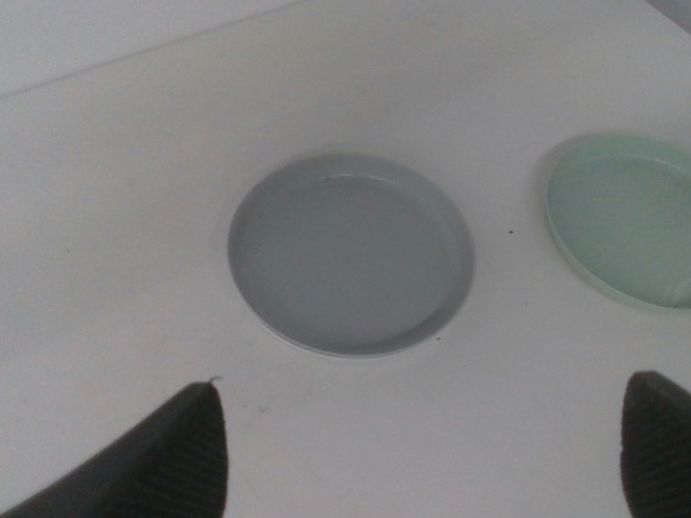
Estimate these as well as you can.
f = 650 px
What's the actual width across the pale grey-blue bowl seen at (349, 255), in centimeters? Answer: 18.5 centimeters
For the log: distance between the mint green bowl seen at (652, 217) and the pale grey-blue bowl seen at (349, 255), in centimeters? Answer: 26.8 centimeters
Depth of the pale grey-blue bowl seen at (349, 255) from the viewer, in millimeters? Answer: 506 millimeters
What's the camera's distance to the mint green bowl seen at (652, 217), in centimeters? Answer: 56.9 centimeters
